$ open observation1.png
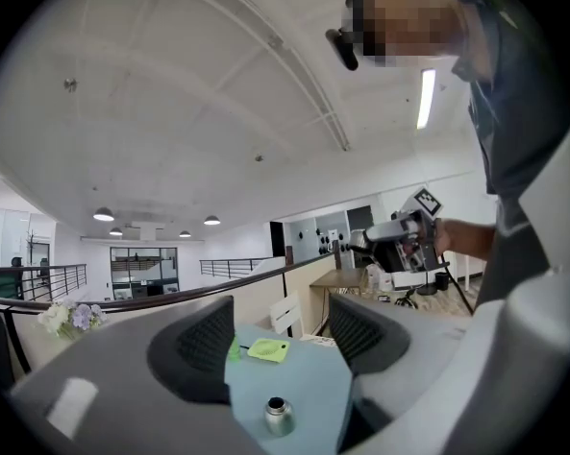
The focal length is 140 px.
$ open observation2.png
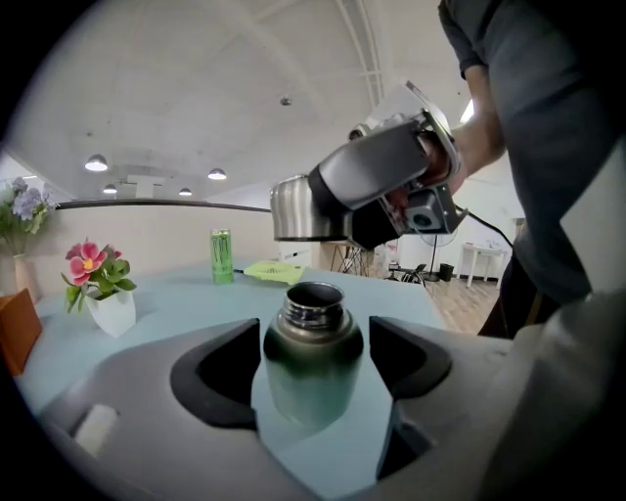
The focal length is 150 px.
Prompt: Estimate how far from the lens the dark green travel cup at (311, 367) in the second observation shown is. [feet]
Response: about 0.2 feet

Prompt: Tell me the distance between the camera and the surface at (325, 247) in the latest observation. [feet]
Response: about 5.9 feet

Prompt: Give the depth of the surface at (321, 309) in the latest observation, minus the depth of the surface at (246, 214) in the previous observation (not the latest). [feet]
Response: -16.2 feet

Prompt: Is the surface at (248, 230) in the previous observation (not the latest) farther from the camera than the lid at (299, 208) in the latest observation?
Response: yes

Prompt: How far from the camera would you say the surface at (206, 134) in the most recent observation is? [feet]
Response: about 9.4 feet

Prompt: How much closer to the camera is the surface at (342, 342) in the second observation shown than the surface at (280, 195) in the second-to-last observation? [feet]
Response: 13.8 feet

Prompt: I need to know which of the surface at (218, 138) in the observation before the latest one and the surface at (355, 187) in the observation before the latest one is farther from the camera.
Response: the surface at (355, 187) in the observation before the latest one

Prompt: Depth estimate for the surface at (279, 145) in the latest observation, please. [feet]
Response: about 11.9 feet

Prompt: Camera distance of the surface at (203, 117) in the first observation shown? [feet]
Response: about 6.7 feet

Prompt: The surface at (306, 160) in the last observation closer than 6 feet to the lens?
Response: no

